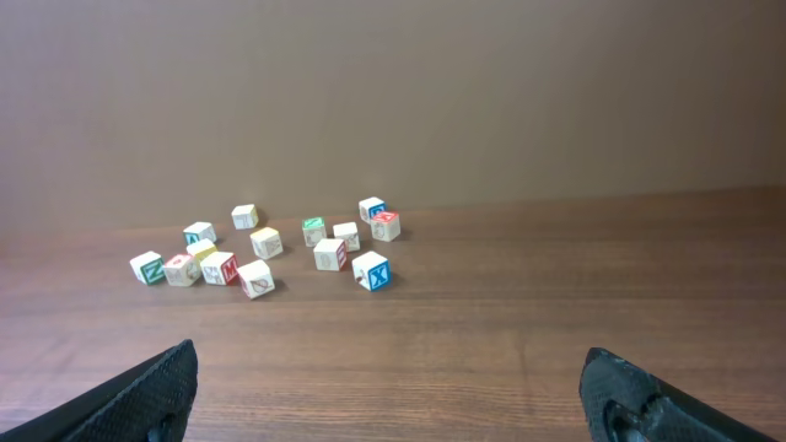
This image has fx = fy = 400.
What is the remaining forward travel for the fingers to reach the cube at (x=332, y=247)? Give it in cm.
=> about 36.6 cm
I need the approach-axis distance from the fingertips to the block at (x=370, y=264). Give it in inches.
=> about 12.4 in
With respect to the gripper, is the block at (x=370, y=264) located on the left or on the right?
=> left
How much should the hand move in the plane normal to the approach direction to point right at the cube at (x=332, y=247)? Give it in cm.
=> left 7.4 cm, down 16.6 cm
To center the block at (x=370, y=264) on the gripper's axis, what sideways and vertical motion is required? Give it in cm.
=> left 2.4 cm, down 16.1 cm
